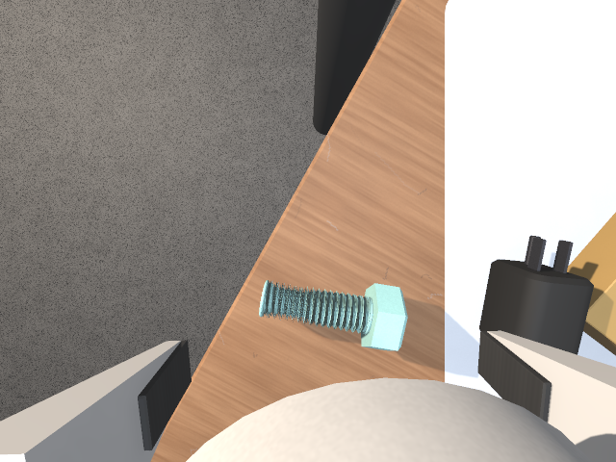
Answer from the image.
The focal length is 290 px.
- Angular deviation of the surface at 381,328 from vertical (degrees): 90
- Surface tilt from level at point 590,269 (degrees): 90
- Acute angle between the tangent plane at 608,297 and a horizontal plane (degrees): 1
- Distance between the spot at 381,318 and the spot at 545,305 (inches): 2.8
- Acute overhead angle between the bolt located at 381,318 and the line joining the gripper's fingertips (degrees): 11
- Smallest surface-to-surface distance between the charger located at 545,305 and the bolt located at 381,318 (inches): 2.0
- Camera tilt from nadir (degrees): 8
